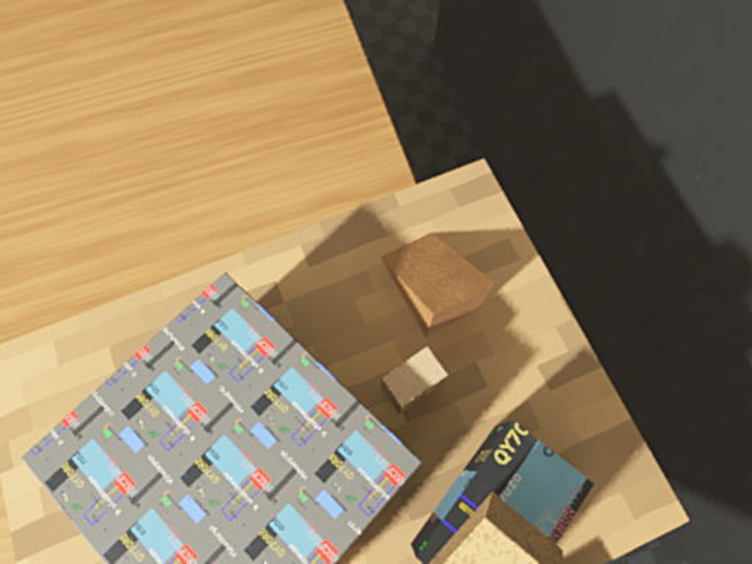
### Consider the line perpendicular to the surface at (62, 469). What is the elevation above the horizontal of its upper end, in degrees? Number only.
90

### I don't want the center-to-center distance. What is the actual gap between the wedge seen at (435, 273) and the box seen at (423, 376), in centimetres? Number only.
1.8

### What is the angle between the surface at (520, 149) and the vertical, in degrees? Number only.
0

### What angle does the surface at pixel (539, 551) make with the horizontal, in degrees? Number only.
56

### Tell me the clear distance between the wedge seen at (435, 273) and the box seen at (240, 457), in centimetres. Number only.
7.2

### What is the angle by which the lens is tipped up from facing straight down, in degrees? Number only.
19

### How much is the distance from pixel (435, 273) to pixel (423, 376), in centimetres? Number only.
7.7

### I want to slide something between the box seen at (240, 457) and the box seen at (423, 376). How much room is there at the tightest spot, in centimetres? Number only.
1.7

